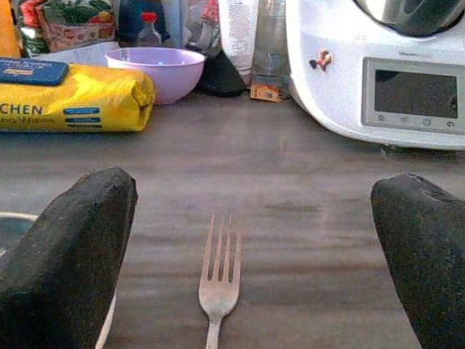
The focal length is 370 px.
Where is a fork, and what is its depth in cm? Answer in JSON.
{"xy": [216, 300], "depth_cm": 19.8}
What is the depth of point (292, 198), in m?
0.305
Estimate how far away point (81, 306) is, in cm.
6.8
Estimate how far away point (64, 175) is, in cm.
31.3
